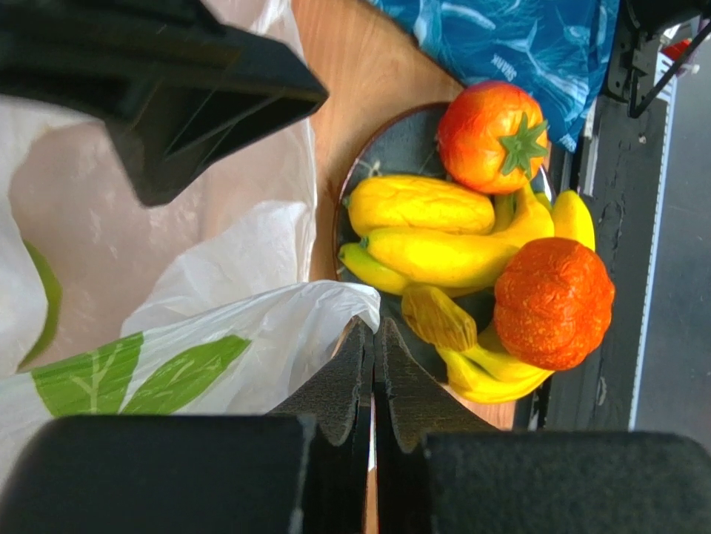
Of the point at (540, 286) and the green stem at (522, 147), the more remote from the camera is the green stem at (522, 147).
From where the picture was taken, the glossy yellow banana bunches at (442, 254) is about 29 centimeters away.
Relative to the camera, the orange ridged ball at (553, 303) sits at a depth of 26 centimeters.
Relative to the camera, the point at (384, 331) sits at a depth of 14 centimeters.
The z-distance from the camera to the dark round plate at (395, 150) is 34 centimeters.
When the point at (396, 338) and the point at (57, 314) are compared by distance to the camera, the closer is the point at (396, 338).
